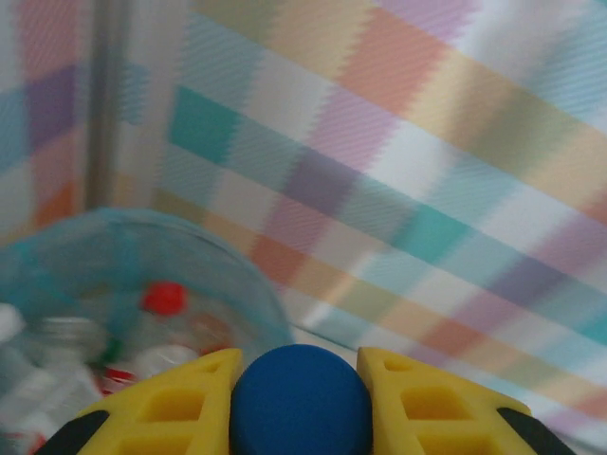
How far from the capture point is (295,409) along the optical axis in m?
0.069

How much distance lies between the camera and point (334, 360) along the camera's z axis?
7.8 centimetres

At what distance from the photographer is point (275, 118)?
0.462 m

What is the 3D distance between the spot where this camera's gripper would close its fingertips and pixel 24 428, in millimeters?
270

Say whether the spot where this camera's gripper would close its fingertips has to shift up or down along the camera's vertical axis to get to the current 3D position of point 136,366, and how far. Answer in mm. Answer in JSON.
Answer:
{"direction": "down", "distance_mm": 96}

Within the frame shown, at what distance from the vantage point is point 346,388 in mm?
73

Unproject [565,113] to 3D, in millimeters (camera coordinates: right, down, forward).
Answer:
(290, -125, 399)

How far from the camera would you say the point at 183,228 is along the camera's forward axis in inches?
15.05

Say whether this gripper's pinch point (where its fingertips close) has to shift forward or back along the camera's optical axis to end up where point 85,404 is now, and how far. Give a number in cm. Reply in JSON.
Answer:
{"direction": "forward", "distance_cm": 19.1}

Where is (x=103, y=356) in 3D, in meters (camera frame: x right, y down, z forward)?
(-0.217, 0.143, 0.412)

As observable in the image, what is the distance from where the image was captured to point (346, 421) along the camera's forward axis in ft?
0.224

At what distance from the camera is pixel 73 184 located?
1.729 ft

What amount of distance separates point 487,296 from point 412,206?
216 millimetres

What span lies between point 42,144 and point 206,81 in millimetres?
199

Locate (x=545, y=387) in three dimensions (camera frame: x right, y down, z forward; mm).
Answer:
(478, 306, 711)

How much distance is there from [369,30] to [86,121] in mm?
364

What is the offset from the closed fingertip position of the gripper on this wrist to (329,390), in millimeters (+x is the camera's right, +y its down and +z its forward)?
(5, -4, -20)

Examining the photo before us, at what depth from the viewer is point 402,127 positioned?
1.446 ft

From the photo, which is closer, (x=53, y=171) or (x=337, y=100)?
(x=337, y=100)

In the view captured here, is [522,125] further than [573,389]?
No

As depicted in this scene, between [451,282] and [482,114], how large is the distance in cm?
27.3

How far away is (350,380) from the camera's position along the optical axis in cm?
7.5

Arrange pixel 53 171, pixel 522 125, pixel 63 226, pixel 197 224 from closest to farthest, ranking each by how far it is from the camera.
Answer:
pixel 63 226 → pixel 522 125 → pixel 53 171 → pixel 197 224

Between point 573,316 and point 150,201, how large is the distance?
2.278 ft

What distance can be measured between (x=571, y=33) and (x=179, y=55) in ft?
1.341

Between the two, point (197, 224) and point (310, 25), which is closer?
point (310, 25)

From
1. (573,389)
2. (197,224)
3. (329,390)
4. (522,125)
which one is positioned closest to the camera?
(329,390)
